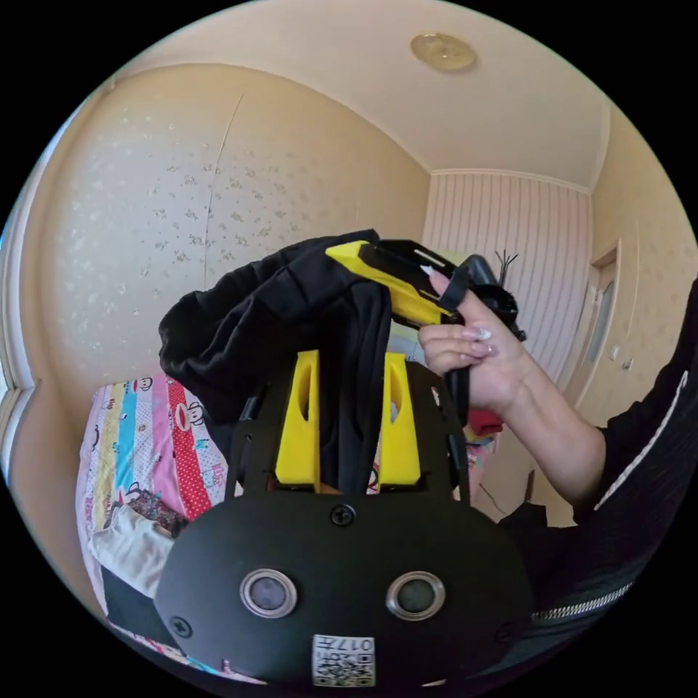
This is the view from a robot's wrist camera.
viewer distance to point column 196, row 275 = 114.5 centimeters
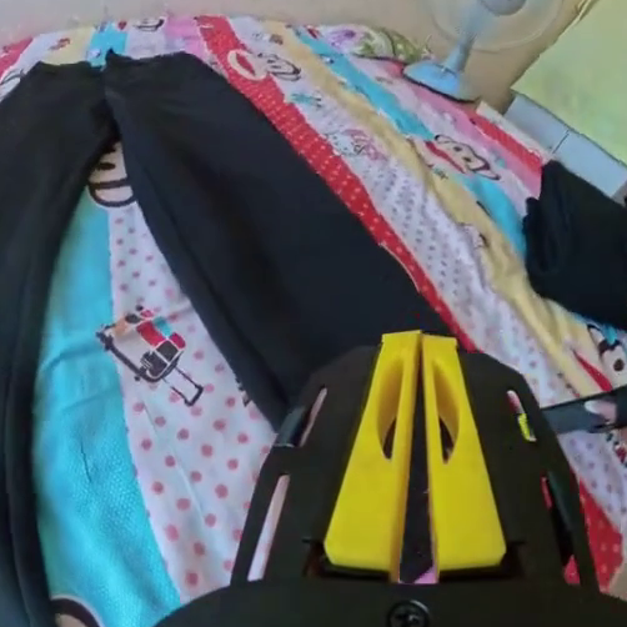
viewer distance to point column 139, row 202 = 43.6 centimeters
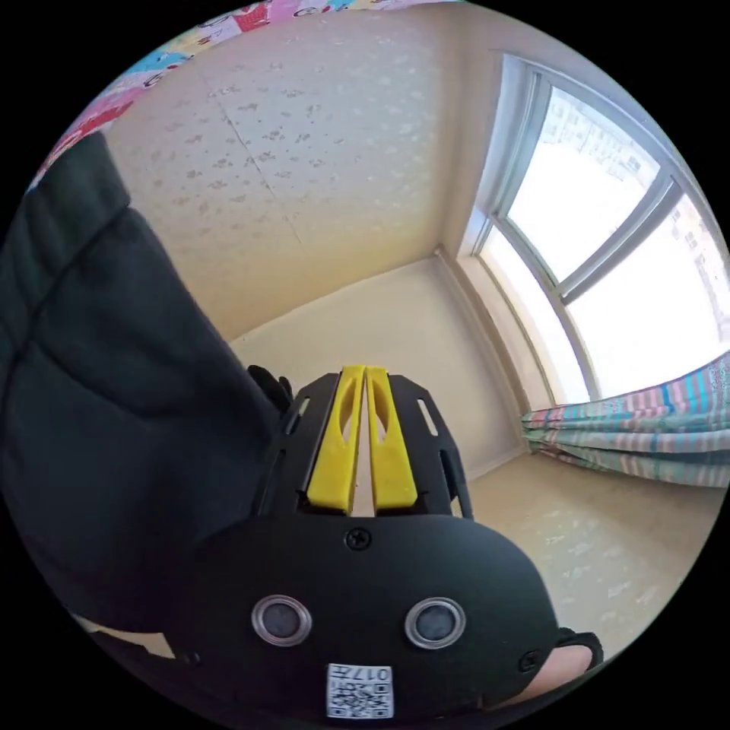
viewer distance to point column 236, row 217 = 112.3 centimeters
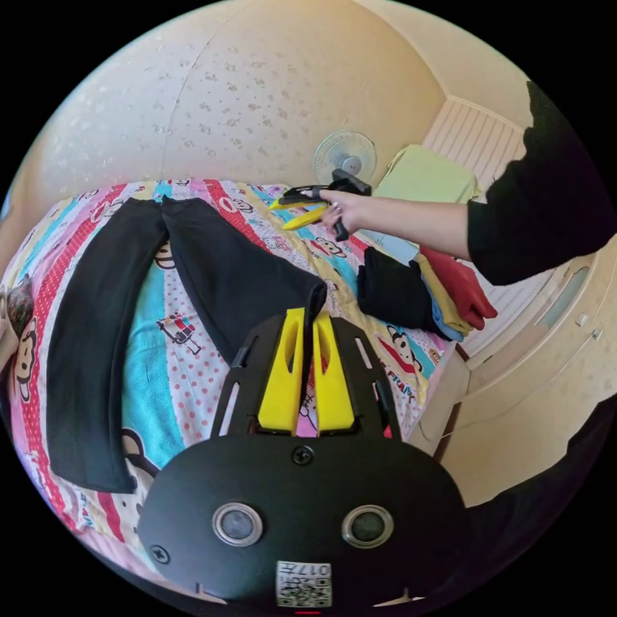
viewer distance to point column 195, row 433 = 21.6 centimeters
